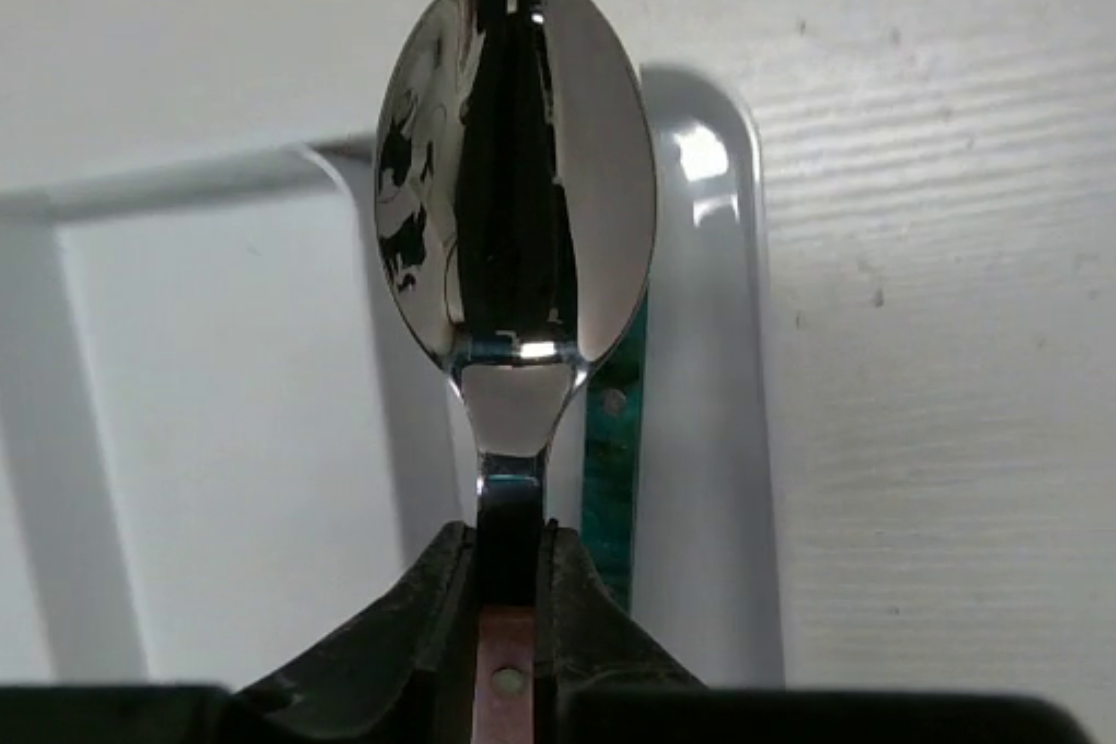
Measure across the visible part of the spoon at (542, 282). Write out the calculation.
Real size ≈ 4.0 cm
Edge pixels: (388, 282), (644, 282)
Apparent size = 644 - 388 = 256 px
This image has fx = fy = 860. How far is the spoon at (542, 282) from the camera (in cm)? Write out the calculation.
Distance from the camera = focal length · real size / apparent size = 860 · 4.0 / 256 = 13.4 cm
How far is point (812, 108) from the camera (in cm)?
18.3
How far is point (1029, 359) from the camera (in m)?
0.185
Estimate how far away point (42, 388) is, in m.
0.232
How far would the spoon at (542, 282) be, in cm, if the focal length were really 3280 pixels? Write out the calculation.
Distance from the camera = focal length · real size / apparent size = 3280 · 4.0 / 256 = 51.2 cm
